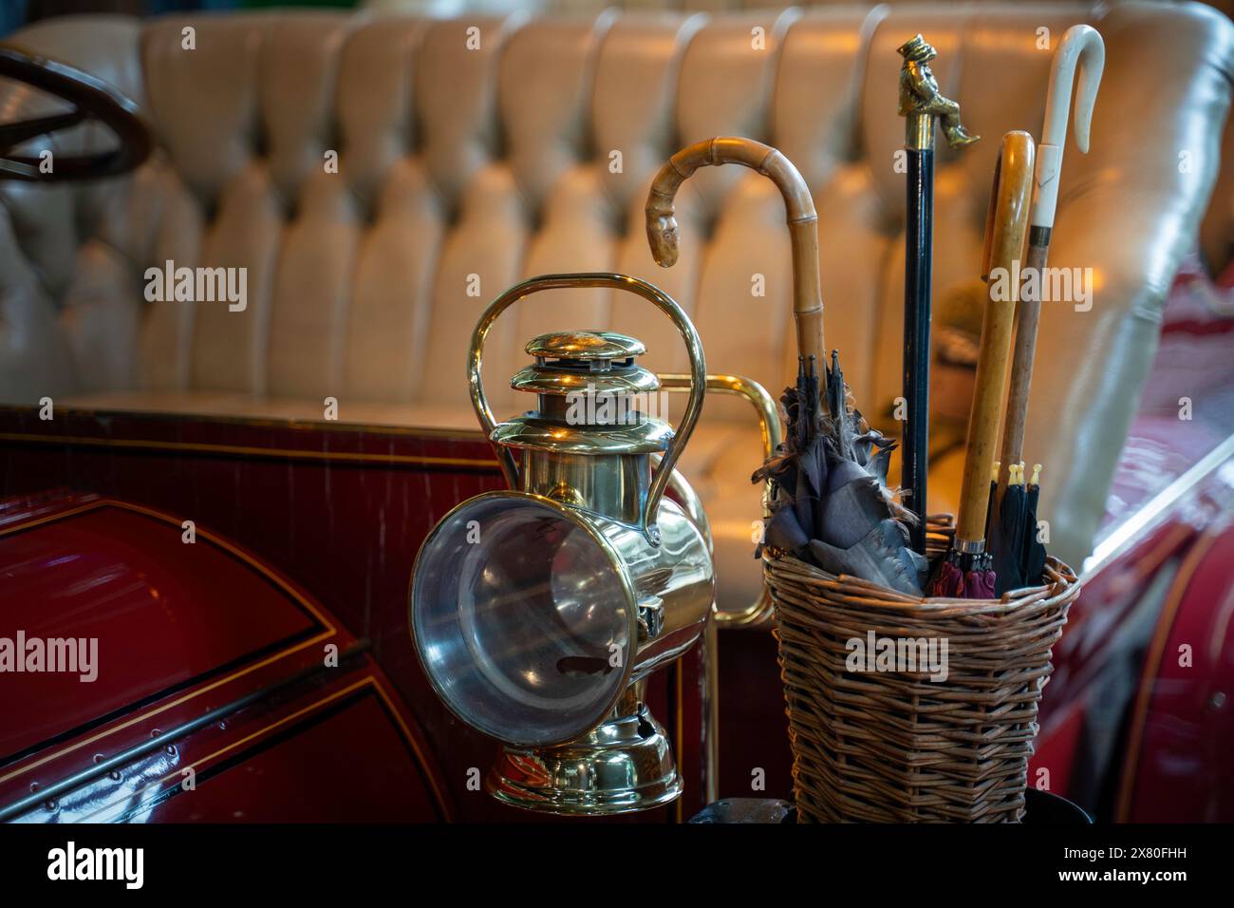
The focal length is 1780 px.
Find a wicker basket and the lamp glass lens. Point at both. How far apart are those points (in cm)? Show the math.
Wicker basket: at (909, 708), depth ≈ 101.8 cm
Lamp glass lens: at (519, 619), depth ≈ 108.2 cm
Gap across the image ≈ 23.0 cm
Depth gap = 108.2 - 101.8 = 6.4 cm
Total distance = √(gap across the image² + depth gap²) = √(23.0² + 6.4²) = 23.9 cm
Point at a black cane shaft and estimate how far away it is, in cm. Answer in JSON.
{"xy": [916, 337], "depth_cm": 110.0}
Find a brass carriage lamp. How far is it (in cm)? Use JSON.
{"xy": [570, 571], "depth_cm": 108.0}
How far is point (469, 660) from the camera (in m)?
1.076
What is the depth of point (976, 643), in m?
1.011
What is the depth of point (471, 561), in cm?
107.8
